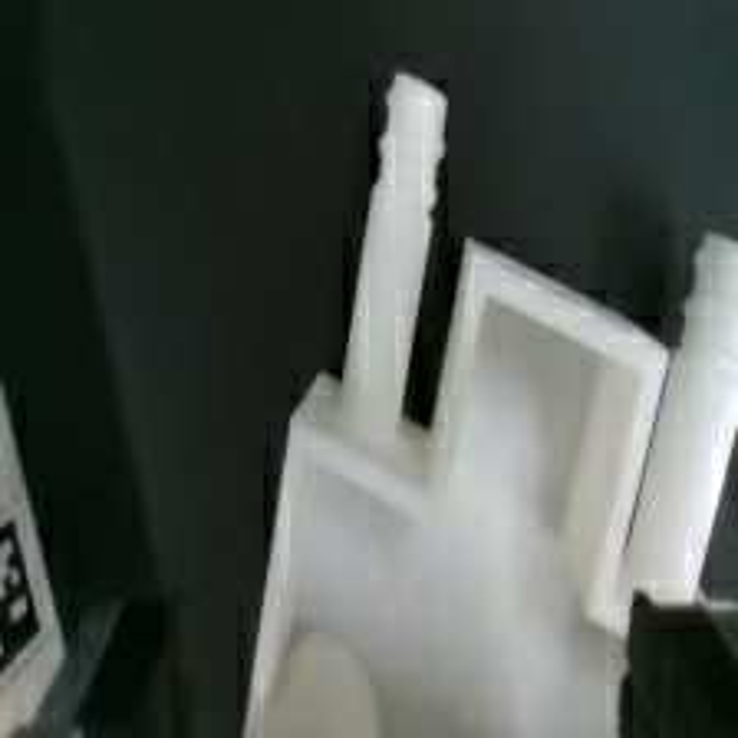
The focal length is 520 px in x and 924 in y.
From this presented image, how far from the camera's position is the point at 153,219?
0.468 feet

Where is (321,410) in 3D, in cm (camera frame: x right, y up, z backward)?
(-1.3, -0.6, -12.4)

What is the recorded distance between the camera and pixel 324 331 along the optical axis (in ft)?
0.46

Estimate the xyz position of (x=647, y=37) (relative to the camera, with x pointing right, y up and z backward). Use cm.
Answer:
(6.5, 4.3, -12.4)

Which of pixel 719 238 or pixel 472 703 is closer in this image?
pixel 719 238

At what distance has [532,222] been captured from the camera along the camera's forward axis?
13.1cm

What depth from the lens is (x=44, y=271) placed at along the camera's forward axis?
0.486ft

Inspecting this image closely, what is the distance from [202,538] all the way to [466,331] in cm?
8.6

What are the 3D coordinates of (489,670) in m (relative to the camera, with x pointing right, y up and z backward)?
(0.032, -0.047, -0.143)

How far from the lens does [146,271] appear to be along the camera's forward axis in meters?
0.14

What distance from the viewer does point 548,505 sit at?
0.448ft

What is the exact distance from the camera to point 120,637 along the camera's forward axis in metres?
0.07

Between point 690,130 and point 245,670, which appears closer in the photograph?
point 690,130

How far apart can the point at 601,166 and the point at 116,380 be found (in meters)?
0.13

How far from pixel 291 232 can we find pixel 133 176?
0.146 ft

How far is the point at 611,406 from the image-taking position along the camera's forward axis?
0.12 metres

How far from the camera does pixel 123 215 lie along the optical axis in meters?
0.14

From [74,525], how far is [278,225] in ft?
0.27

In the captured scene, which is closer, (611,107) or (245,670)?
(611,107)

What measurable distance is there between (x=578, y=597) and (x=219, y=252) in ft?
0.36

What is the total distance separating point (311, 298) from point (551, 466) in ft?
0.22
